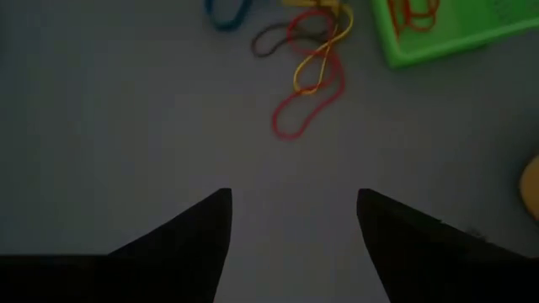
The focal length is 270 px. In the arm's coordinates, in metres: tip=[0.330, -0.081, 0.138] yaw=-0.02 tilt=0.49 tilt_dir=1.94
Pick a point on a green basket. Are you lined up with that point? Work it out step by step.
Green basket: pixel (474, 21)
Spot straight below the gripper: (315, 187)
Offset right in the picture ≈ 0.138 m
Offset up in the picture ≈ 0.144 m
Picture right, in the arm's axes = (cos(yaw), sin(yaw)) = (cos(-0.02), sin(-0.02)) = (1.000, -0.020)
Picture up, in the arm's axes = (-sin(yaw), cos(yaw)) = (0.020, 1.000)
Move = offset right × picture right + offset up × picture up = 0.138 × (1.000, -0.020) + 0.144 × (0.020, 1.000) = (0.141, 0.141) m
Goal = tip + move = (0.330, -0.081) + (0.141, 0.141) = (0.471, 0.060) m
Distance to move = √(0.141² + 0.141²) = 0.199 m
Lined up (within 0.02 m)? 0.199 ≥ 0.02, so no
